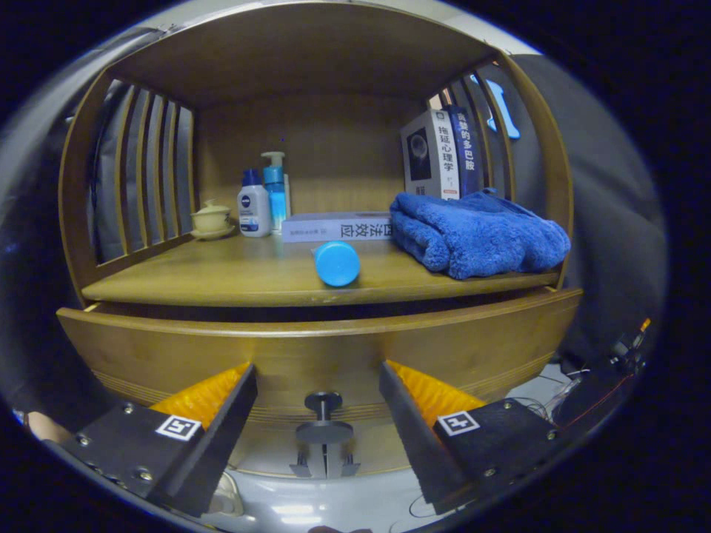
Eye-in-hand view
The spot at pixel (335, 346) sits 13.4 cm from the camera.
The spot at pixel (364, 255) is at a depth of 26.3 cm.
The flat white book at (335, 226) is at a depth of 34.4 cm.
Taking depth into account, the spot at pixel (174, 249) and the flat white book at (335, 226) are 27.7 cm apart.
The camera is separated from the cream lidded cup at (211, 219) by 37.6 cm.
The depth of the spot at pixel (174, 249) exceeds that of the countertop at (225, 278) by 13.1 cm.
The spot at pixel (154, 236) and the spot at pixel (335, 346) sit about 36.9 cm from each other.
